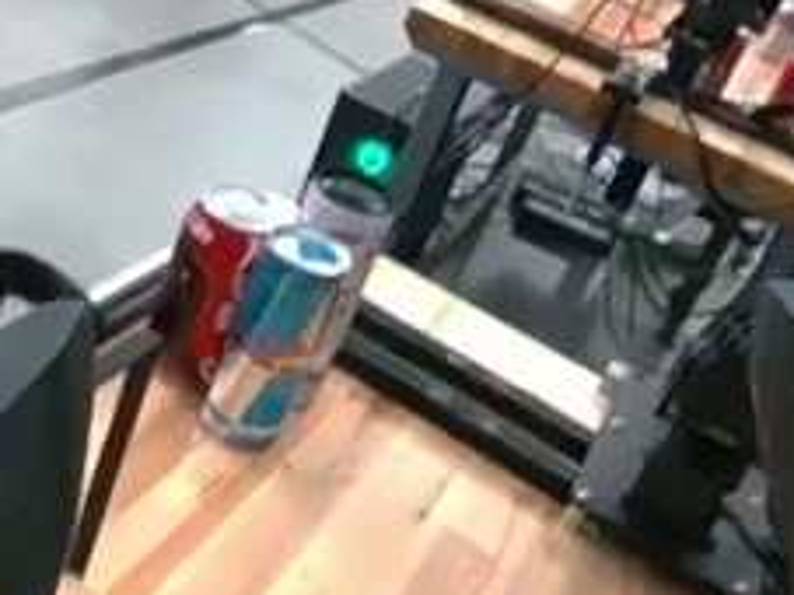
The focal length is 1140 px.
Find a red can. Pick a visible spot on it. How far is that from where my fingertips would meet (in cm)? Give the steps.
Where the fingertips would meet: at (391, 354), depth ≈ 11.0 cm
Red can: at (236, 215), depth ≈ 70.4 cm
Forward = object depth - fingertip depth = 70.4 - 11.0 = 59.4 cm
Right of the fingertips ≈ -4.1 cm
Down from the fingertips ≈ 1.7 cm
Total distance = sqrt(forward^2 + right^2 + down^2) = sqrt(59.4^2 + (-4.1)^2 + 1.7^2) = 59.6 cm
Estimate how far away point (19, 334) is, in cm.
9.6
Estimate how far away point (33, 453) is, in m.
0.088
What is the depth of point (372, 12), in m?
4.975
